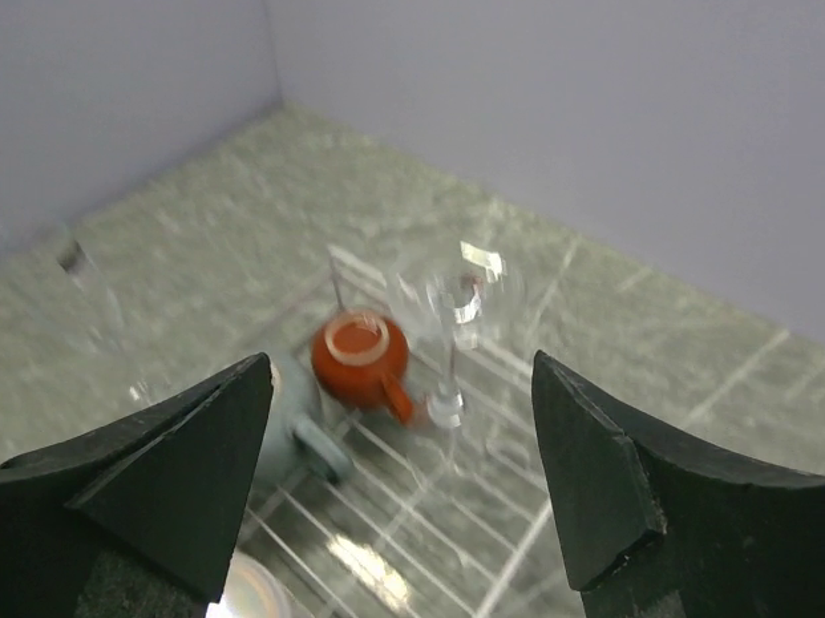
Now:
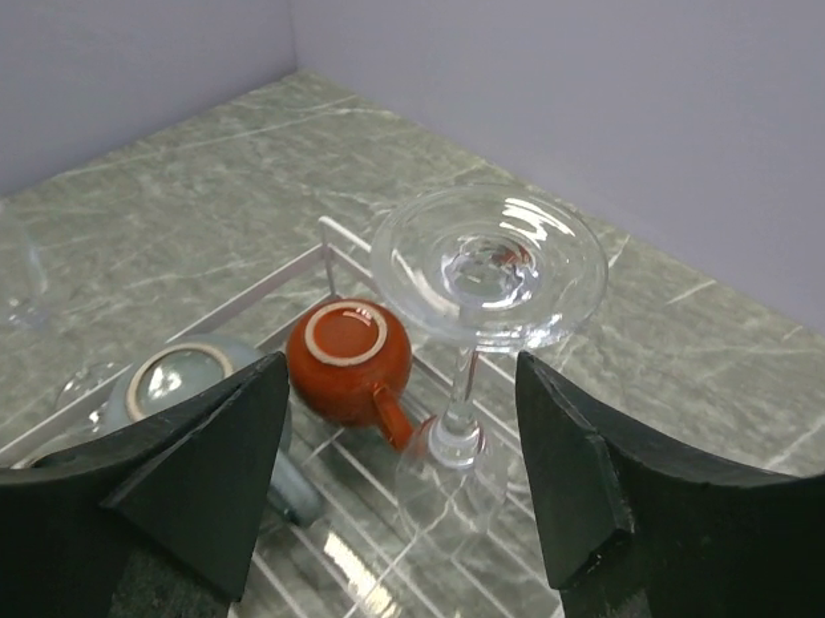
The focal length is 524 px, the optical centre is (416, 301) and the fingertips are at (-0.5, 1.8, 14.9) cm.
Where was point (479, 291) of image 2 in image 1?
[452, 304]
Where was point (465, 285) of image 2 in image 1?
[443, 300]
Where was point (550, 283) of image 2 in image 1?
[501, 298]
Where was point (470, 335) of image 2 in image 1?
[450, 335]
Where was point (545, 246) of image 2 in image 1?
[494, 274]
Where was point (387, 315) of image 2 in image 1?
[387, 322]
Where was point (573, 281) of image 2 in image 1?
[514, 296]
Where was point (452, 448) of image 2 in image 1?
[445, 416]
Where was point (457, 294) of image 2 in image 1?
[438, 307]
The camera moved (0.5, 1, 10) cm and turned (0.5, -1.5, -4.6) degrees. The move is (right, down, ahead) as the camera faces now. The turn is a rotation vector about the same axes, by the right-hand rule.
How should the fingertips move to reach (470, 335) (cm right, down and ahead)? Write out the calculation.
Same point in image 1: (450, 335)
Lens distortion: small, but the point shifts too little to triangulate reliably
Depth ≈ 13.8 cm
Right of the camera = (x − centre x) × depth ÷ focal length = (470 − 416) × 13.8 ÷ 524 = 1.4 cm
Down from the camera = (y − centre y) × depth ÷ focal length = (335 − 301) × 13.8 ÷ 524 = 0.9 cm
Offset = (right, down, depth) − fingertips = (1.4, 0.9, 13.8) − (-0.5, 1.8, 14.9) = (1.9, -0.9, -1.1) cm
Would closing now pinch that exact spot? maybe
